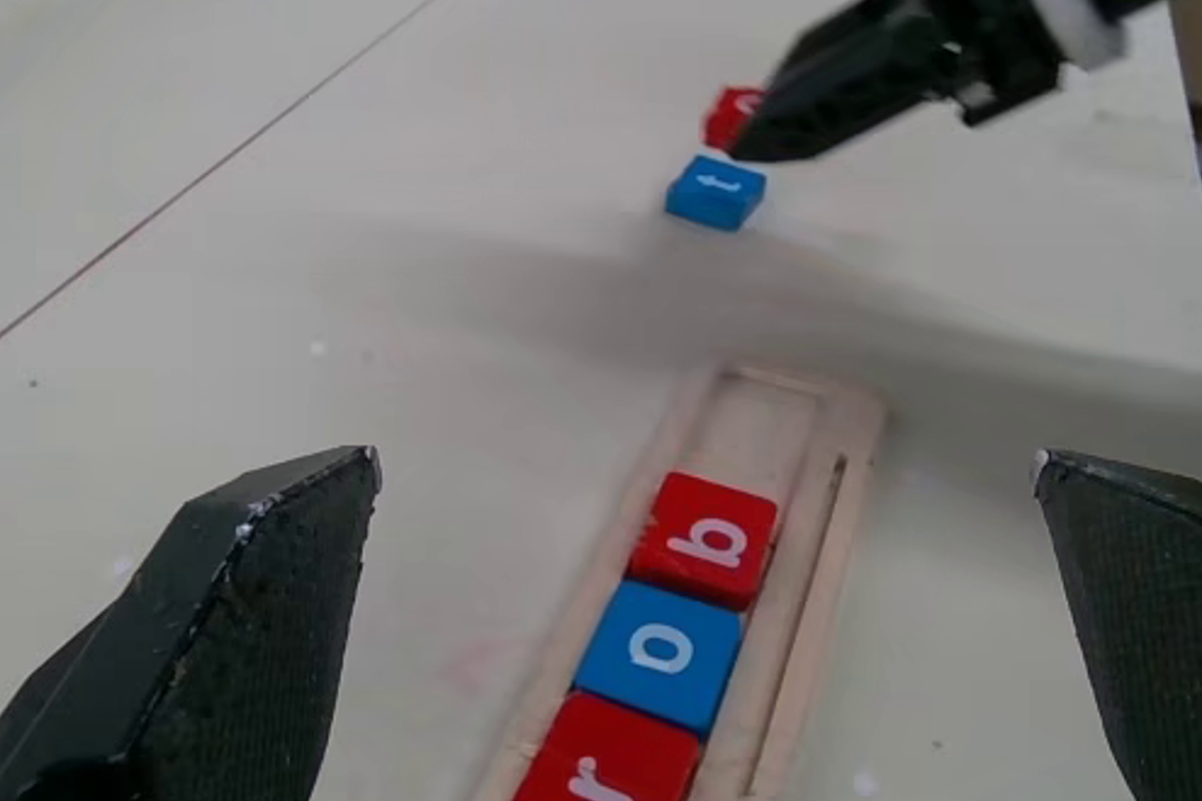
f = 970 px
1. Set the gripper width for the blue block at 660,651: how wide is it in inches? Tell me briefly.
1.2 inches, roughly.
